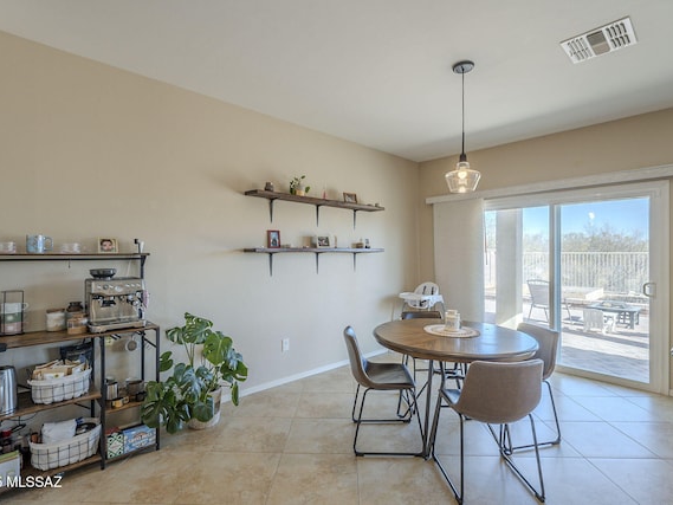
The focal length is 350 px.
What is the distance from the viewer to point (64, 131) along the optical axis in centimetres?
232

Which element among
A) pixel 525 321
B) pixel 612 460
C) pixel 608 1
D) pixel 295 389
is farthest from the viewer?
pixel 525 321

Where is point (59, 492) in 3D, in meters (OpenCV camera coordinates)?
(-1.54, 1.33, 1.92)

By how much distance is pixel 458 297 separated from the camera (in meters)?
4.62

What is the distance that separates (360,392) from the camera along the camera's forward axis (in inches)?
129

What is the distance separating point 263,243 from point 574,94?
9.95 ft

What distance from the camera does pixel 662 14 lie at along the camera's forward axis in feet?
6.42

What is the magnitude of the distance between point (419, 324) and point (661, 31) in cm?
245

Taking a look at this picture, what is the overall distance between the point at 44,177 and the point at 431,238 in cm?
427

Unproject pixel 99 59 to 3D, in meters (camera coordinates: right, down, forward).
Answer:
(-1.66, -1.35, 2.42)

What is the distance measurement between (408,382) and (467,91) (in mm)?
2389

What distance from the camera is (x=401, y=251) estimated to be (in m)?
4.88

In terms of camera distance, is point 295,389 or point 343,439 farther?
point 295,389

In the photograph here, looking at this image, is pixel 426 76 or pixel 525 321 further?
pixel 525 321

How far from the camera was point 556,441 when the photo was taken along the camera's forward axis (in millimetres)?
2398

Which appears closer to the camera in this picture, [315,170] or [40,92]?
[40,92]

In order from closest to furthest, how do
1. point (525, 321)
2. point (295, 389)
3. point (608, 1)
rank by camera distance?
point (608, 1)
point (295, 389)
point (525, 321)

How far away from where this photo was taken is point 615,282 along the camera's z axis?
3521 millimetres

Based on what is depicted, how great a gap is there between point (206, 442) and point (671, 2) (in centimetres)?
387

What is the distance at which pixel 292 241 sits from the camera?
3.60 m

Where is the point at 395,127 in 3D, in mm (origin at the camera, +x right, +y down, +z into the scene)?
(637, -1352, 3720)

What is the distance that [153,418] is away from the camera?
223 cm

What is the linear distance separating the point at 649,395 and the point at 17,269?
203 inches
